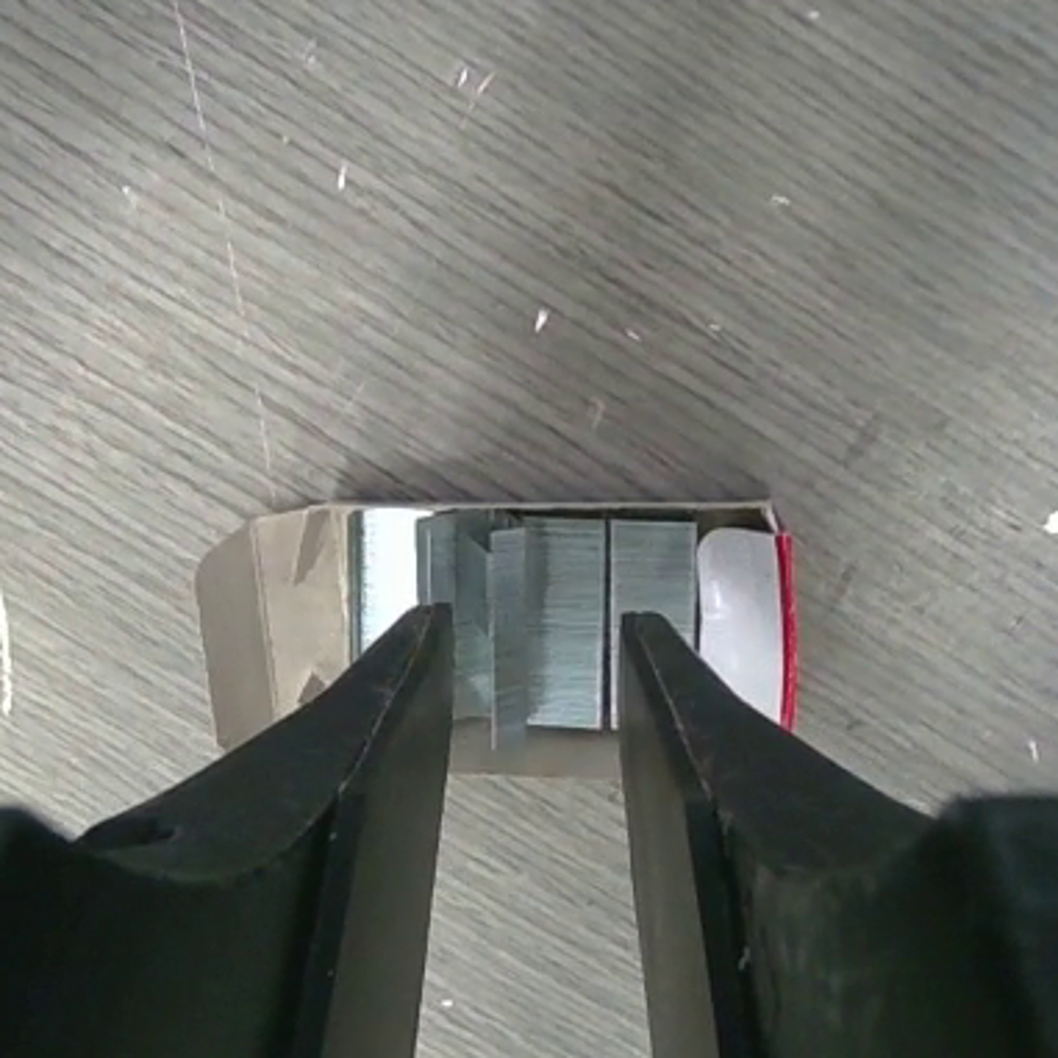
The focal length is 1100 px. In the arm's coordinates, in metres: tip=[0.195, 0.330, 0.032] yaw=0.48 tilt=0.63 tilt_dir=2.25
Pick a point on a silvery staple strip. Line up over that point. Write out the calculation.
Silvery staple strip: pixel (567, 548)
Where the gripper would land: (547, 600)
Error right in the image ≈ 0.003 m
Error up in the image ≈ 0.008 m
Image right, in the arm's axes = (cos(yaw), sin(yaw)) = (cos(0.48), sin(0.48)) = (0.887, 0.462)
Image up, in the arm's axes = (-sin(yaw), cos(yaw)) = (-0.462, 0.887)
Move = error right * image right + error up * image up = 0.003 * (0.887, 0.462) + 0.008 * (-0.462, 0.887) = (-0.001, 0.008) m
Target = tip + move = (0.195, 0.330) + (-0.001, 0.008) = (0.194, 0.338) m
Length of the move = sqrt((-0.001)^2 + 0.008^2) = 0.008 m
Already lined up (within 0.02 m)? 0.008 < 0.02, so yes
